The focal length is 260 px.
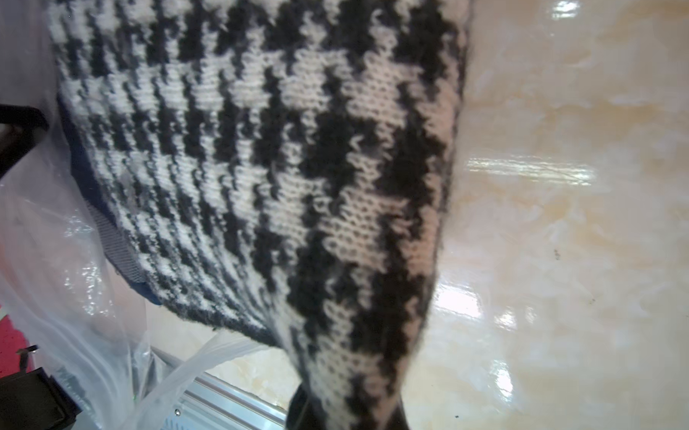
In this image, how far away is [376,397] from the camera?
0.056 metres

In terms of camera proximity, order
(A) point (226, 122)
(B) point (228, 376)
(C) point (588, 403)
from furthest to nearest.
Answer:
(B) point (228, 376), (C) point (588, 403), (A) point (226, 122)

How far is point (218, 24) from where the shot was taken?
0.072m

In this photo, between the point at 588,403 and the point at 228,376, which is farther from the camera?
the point at 228,376

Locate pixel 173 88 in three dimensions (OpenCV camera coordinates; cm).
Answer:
(-5.7, -3.9, 8.5)

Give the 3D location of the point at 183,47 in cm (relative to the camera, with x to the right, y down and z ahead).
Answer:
(-5.0, -4.9, 8.0)

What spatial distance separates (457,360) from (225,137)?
231 millimetres

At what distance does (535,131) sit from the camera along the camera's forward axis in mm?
166

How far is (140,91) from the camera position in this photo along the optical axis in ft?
0.314

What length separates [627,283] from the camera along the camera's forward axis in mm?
163

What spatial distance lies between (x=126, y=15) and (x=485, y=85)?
193mm

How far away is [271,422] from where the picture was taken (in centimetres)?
30.7

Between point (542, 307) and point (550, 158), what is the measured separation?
9.8 centimetres

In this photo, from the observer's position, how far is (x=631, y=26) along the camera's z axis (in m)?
0.142

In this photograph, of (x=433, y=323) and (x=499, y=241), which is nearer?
(x=499, y=241)

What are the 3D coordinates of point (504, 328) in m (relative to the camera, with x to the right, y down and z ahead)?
(0.122, 0.080, 0.195)

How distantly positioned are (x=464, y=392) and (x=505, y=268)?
10.8 cm

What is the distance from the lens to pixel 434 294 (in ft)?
0.688

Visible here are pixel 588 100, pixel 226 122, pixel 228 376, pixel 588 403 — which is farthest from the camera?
pixel 228 376

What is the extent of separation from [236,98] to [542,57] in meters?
0.189

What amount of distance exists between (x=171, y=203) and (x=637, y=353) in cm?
28.7

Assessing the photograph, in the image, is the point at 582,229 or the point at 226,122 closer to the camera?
the point at 226,122

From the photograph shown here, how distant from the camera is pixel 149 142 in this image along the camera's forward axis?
101 millimetres
